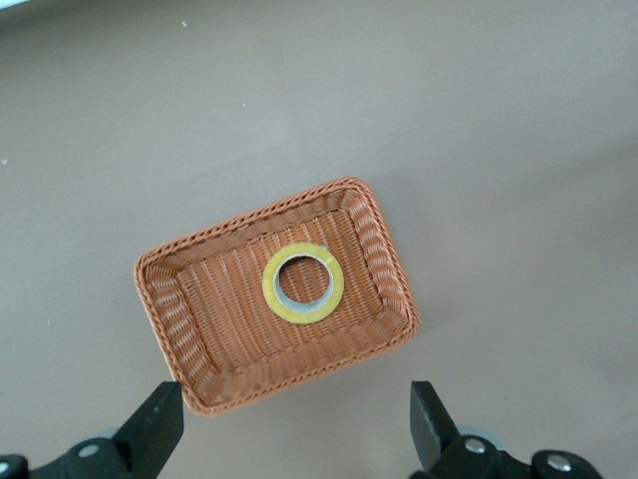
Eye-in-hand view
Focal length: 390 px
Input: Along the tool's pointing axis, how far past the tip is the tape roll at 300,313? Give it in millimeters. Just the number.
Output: 358
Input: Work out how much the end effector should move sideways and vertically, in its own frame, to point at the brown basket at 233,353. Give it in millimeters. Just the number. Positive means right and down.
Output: (-122, 137)
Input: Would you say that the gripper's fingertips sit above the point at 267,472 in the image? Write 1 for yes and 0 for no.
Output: 1
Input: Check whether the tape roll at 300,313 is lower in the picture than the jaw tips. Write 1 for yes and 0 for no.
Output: 0
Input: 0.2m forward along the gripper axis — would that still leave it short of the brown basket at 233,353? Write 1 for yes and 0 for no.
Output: 1
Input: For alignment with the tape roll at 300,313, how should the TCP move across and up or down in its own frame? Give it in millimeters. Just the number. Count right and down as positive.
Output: (-20, 65)
